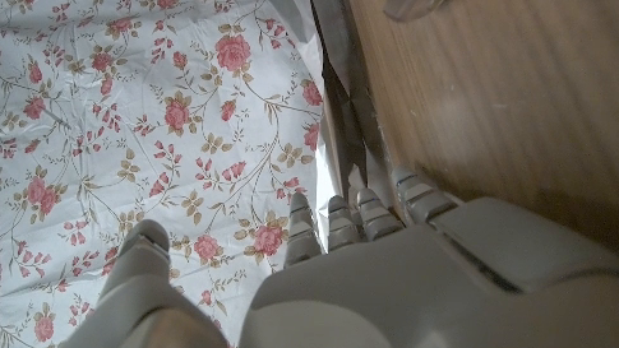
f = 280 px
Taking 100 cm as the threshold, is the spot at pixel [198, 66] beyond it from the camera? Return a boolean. False
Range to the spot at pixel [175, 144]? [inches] 24.5 in
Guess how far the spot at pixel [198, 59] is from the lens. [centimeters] 64.6 cm
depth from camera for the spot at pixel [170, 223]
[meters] 0.594 m
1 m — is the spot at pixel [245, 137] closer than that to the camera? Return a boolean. True
